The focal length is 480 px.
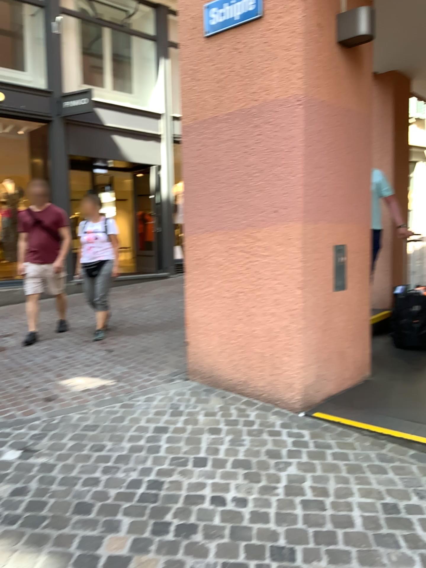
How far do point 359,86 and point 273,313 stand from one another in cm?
169

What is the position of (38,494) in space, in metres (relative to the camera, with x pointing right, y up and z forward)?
(-0.79, -0.95, 2.16)

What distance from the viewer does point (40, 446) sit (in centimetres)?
260

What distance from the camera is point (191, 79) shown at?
321 cm

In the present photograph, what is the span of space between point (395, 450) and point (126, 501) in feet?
4.53

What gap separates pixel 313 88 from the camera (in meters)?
2.86

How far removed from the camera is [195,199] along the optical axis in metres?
3.28

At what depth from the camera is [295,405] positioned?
3.00m

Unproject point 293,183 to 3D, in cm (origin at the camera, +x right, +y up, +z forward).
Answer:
(48, 59, 283)

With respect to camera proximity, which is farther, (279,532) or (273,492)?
(273,492)

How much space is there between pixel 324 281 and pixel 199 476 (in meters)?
1.46

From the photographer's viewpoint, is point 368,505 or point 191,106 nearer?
point 368,505

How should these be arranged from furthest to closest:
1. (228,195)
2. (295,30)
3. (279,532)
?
(228,195) > (295,30) > (279,532)

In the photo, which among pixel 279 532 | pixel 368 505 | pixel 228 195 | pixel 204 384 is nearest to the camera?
pixel 279 532

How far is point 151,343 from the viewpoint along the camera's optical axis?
457 centimetres

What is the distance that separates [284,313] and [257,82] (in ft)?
4.67

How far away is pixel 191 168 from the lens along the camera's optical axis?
328 centimetres

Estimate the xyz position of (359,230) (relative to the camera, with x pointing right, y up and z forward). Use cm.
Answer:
(103, 37, 333)

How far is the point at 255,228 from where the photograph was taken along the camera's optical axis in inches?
119

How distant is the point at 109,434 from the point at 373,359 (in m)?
2.26

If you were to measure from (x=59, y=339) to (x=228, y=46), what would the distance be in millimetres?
3314

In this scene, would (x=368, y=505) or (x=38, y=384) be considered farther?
(x=38, y=384)

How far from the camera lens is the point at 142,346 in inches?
178
